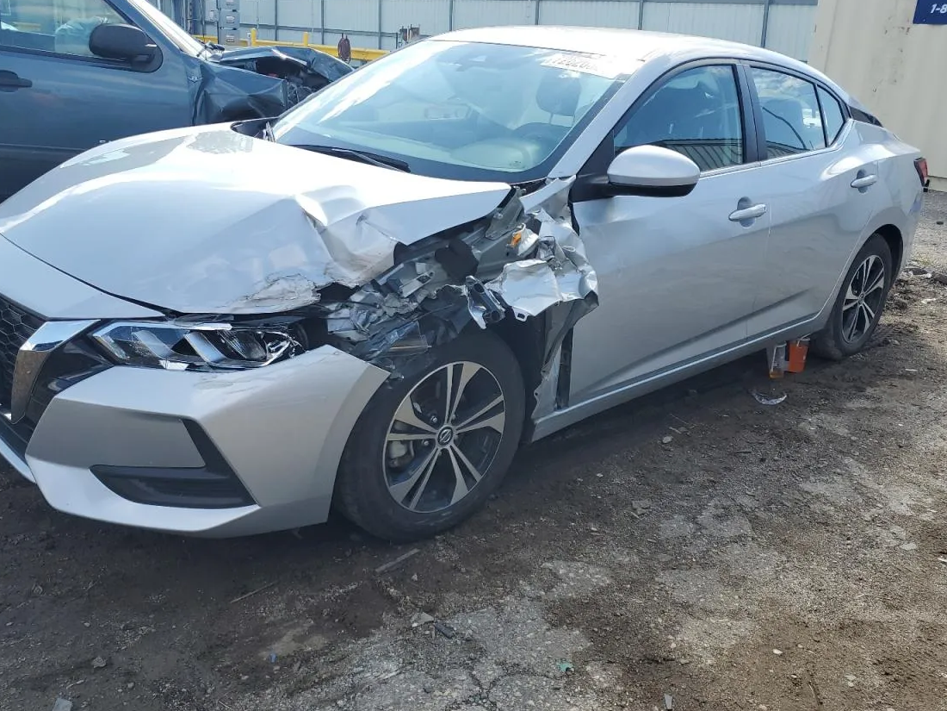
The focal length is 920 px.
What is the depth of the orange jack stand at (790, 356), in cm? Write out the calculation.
Edge pixels: (766, 353), (807, 353)
True size ≈ 21.8 cm
Apparent size = 807 − 766 = 41 px
Depth = focal length × true size ÷ apparent size = 920 × 21.8 ÷ 41 = 489.2 cm
